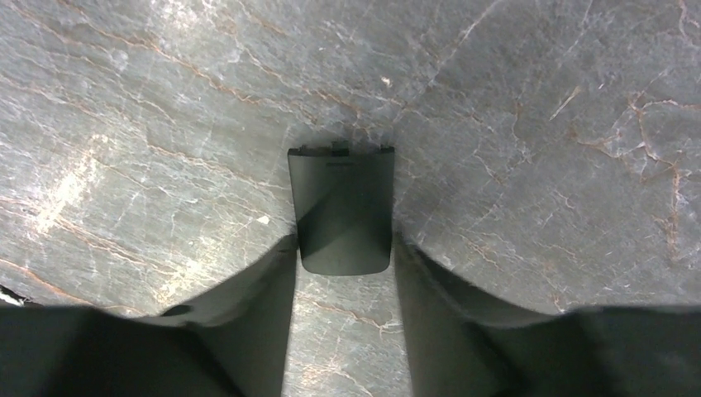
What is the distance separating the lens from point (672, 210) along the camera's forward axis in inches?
5.57

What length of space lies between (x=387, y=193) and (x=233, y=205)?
0.06m

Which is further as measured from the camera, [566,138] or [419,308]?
[566,138]

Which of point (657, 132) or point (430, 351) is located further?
point (657, 132)

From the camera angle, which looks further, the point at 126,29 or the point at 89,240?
the point at 89,240

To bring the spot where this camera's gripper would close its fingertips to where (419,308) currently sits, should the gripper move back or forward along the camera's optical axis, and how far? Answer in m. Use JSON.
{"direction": "back", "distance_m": 0.052}

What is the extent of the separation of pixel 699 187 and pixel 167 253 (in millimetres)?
218

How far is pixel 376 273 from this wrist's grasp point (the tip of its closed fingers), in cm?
2.1

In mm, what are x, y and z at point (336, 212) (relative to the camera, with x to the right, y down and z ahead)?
(-5, 5, 135)

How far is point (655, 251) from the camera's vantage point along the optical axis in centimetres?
15.2

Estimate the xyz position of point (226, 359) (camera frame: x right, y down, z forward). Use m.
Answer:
(-0.022, 0.028, 0.063)

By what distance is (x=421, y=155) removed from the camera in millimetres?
131

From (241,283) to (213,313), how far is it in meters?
0.02

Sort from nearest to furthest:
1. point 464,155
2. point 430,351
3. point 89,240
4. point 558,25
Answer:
point 430,351 < point 558,25 < point 464,155 < point 89,240

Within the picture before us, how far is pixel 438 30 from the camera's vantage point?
0.11 metres

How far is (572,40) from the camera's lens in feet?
0.36

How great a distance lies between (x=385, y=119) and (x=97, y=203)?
12.2 cm

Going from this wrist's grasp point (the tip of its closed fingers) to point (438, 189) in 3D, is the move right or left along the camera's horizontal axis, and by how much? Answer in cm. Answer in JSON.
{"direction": "right", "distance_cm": 3.6}

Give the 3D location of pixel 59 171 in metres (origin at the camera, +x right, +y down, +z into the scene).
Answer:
(-0.113, -0.011, 0.138)

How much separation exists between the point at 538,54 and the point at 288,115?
84mm

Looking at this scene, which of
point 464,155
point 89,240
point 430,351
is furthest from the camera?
point 89,240

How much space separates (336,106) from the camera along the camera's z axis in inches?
4.82

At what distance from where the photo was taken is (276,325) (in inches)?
4.08

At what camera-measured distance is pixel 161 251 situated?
0.16 m

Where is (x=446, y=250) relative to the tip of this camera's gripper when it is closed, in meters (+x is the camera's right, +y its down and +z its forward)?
(0.044, 0.005, 0.005)

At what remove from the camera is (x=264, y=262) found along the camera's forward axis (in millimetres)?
108
